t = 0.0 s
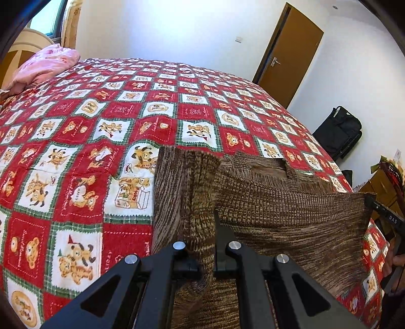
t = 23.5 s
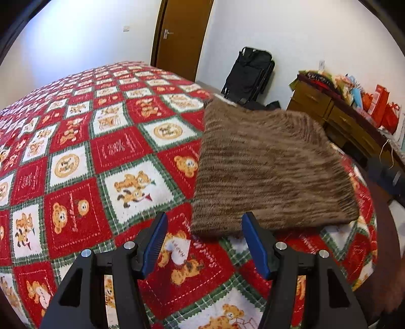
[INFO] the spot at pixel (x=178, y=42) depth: 174 cm
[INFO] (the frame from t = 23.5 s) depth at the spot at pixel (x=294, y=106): 96 cm
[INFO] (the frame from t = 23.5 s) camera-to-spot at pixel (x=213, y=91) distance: 234 cm
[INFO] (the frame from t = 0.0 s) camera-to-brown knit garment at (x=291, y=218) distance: 13 cm
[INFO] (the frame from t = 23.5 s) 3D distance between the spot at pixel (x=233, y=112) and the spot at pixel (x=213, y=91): 245 cm
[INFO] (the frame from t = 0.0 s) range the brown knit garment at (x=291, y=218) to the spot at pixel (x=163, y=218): 13 cm
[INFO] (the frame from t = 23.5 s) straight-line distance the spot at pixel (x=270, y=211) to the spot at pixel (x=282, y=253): 8 cm
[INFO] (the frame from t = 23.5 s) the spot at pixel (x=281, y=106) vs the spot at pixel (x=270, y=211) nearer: The spot at pixel (x=270, y=211)
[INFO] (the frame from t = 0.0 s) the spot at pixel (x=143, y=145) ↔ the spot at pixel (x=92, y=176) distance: 10 cm
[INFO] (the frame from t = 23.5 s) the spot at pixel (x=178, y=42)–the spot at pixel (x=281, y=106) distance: 180 cm
